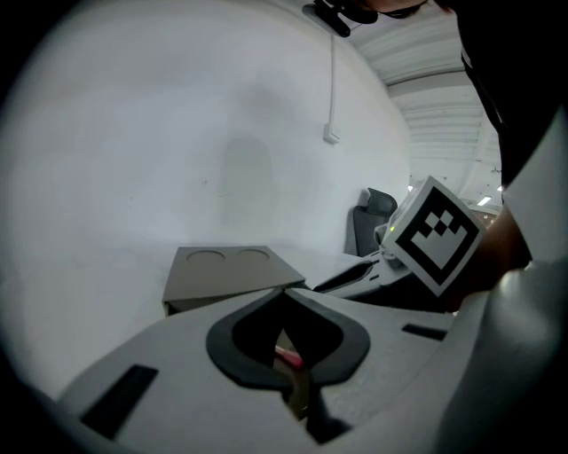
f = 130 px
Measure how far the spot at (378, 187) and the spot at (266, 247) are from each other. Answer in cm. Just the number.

115.9

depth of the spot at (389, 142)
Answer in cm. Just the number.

105.3

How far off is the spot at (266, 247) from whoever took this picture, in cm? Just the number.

38.6

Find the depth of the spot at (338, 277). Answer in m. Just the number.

0.175

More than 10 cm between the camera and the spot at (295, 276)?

Yes.

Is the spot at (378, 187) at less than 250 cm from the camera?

Yes.

